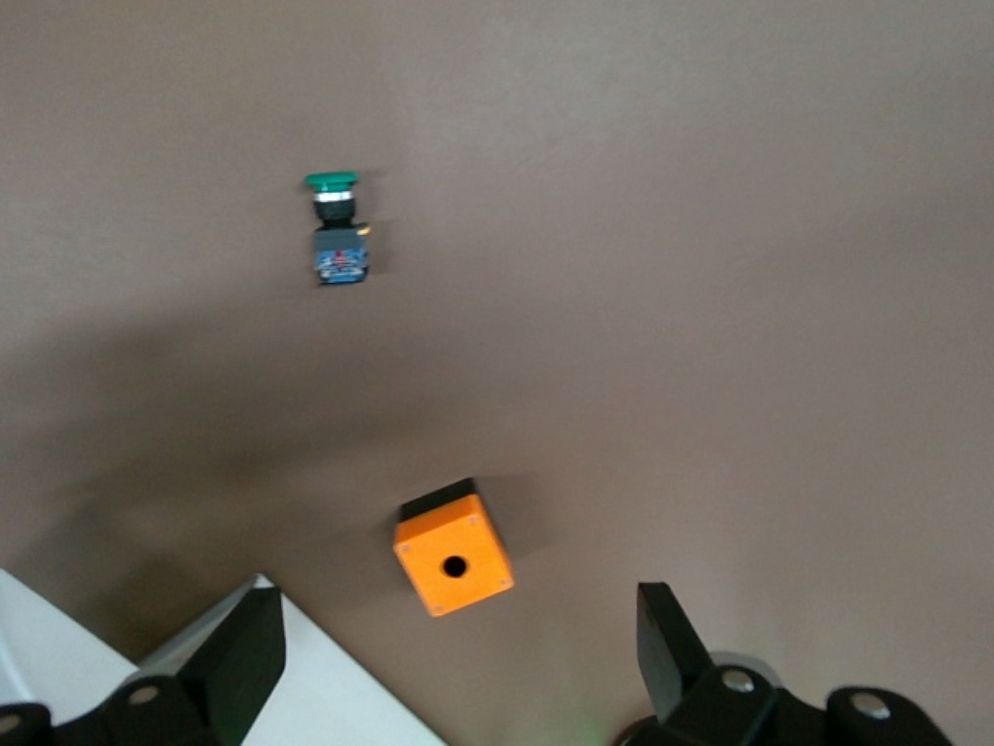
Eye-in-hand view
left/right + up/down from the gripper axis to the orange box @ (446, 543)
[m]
0.029 m to the left, then 0.110 m down
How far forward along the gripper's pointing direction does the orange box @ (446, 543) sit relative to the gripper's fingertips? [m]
0.304 m
